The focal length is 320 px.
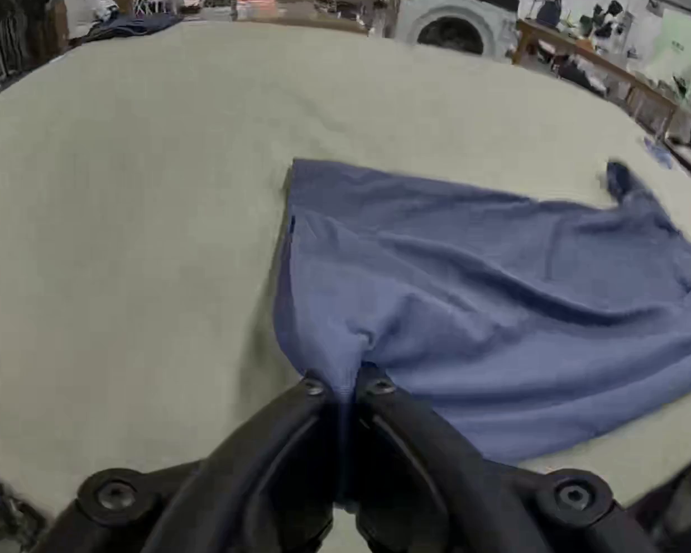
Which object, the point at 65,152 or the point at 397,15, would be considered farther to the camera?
the point at 397,15

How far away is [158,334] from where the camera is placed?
0.196m

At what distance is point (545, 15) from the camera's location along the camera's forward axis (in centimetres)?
134.8

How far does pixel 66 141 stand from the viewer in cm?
28.9

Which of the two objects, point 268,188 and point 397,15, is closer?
point 268,188

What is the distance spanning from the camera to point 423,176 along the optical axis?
328mm

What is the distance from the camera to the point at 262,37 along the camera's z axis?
64.4cm

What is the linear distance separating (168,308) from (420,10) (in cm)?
160.2

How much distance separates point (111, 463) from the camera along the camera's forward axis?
14.3 centimetres

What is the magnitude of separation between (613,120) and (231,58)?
114.9 cm

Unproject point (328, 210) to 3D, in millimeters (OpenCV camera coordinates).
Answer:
(-15, -58, 278)

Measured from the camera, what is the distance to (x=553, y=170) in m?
0.401

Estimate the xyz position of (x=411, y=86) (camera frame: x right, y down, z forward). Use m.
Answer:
(0.126, -0.350, 0.513)

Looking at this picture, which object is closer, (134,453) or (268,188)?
(134,453)

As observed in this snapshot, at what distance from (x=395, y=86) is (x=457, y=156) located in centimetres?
23.9

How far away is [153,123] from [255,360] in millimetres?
337

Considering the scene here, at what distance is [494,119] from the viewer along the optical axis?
0.485 m

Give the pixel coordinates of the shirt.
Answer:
(470,305)
